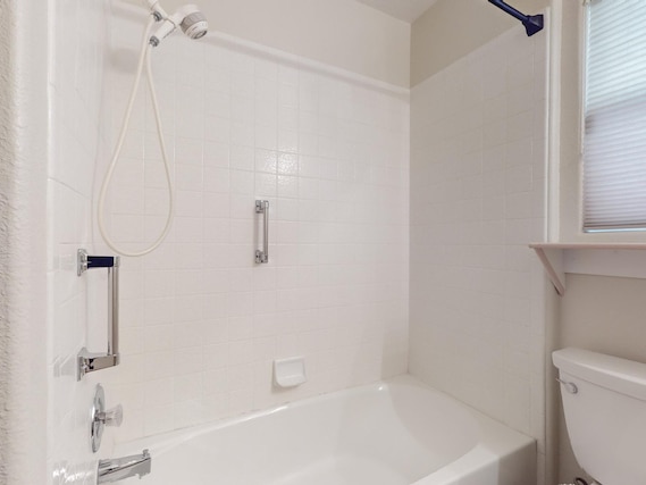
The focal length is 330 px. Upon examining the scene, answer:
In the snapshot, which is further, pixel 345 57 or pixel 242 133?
pixel 345 57

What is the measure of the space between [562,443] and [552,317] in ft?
1.67

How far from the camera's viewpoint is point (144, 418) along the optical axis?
4.40 feet

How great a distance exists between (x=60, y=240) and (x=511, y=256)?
1.54m

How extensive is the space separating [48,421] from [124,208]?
102 centimetres

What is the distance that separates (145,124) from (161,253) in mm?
538

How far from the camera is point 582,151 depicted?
126 centimetres

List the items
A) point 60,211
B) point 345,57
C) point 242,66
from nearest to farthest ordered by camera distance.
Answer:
point 60,211
point 242,66
point 345,57

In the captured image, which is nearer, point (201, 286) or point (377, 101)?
point (201, 286)

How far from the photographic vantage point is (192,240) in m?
1.43

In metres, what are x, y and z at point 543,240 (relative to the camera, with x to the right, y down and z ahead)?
(0.87, -0.01, 1.31)

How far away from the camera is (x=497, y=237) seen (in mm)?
1489

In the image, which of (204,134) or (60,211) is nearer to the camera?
(60,211)

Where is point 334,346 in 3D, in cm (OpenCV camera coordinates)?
(6, 57, 177)

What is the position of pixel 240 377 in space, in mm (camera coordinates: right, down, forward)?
(-391, 634, 1527)

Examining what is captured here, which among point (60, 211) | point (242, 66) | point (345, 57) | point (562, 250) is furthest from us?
point (345, 57)

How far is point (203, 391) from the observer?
1449 mm

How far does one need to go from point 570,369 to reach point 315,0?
6.62 feet

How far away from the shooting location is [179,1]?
4.52 ft

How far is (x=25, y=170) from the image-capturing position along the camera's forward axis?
386 mm

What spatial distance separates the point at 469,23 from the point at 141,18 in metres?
1.52

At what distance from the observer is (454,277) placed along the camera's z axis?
1697 mm

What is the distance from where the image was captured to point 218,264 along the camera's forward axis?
148 cm
